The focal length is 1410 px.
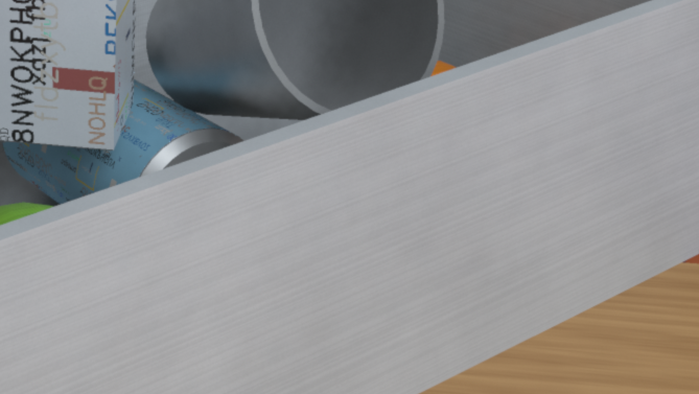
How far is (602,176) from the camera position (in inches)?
21.39

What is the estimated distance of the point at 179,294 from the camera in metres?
0.429

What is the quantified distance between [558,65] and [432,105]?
0.197 feet

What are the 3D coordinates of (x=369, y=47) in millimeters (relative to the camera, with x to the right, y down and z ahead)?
(8, -60, 568)

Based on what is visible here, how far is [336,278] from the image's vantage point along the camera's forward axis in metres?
0.470

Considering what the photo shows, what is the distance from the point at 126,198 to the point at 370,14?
195 millimetres

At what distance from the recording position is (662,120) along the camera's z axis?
55.6 centimetres

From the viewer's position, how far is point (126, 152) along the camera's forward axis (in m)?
0.569

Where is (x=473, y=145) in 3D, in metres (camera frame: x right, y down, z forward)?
(0.043, -0.018, 0.491)

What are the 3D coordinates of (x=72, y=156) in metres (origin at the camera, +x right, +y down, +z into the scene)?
(-0.117, -0.017, 0.592)

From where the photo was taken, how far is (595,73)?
0.519 m

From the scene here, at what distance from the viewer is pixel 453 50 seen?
68.1cm

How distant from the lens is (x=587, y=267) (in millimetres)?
558

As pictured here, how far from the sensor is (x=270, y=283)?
0.452 m
